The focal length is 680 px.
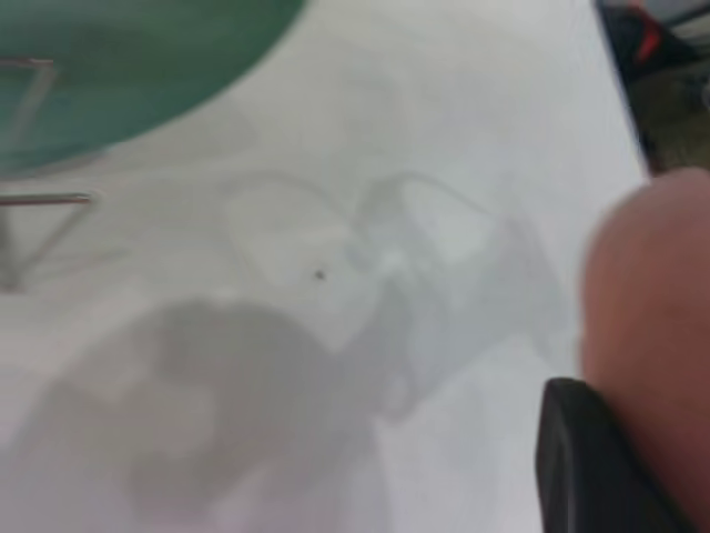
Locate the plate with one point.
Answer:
(133, 78)

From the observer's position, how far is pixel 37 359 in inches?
10.00

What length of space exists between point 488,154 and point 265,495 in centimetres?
30.9

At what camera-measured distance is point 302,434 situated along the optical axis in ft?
1.08

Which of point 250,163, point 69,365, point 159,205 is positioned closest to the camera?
point 69,365

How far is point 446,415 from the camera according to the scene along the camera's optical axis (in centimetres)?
40.7

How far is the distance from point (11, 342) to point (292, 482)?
5.45 inches

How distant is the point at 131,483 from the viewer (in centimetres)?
26.7

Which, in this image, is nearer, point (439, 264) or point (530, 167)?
point (439, 264)

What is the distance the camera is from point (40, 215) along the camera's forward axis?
0.27 metres

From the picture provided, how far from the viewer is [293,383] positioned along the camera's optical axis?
333 mm

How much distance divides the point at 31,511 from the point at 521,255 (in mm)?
371

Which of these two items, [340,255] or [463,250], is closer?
[340,255]

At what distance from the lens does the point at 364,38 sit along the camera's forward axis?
1.425 feet

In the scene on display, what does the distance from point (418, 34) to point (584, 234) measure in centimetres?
23.2

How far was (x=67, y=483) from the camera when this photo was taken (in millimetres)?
251

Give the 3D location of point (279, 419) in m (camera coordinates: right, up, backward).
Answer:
(-0.040, -0.069, -0.322)

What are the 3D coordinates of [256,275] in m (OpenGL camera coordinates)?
(-0.052, -0.001, -0.332)
